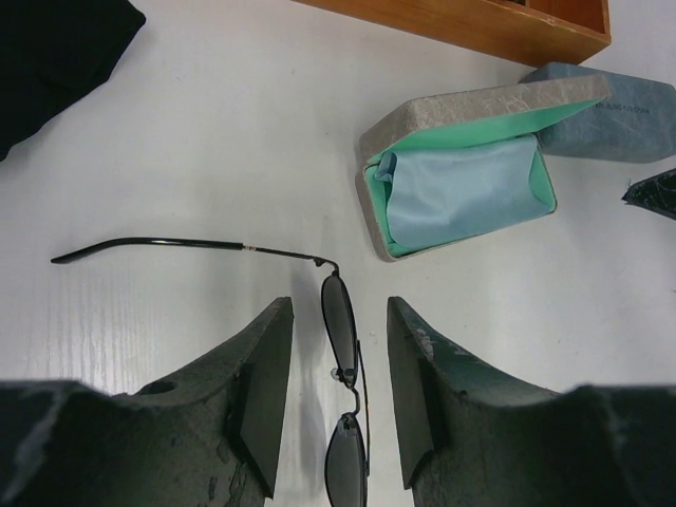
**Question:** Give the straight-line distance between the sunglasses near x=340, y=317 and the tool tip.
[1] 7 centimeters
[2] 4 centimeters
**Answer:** 1

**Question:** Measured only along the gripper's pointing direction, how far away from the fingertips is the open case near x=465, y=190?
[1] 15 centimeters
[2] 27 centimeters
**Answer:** 1

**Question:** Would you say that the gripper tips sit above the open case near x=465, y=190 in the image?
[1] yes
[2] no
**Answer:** 2

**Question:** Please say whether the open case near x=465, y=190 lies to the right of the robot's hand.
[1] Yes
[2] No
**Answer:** 1

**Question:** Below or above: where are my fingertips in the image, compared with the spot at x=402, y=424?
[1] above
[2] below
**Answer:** 1

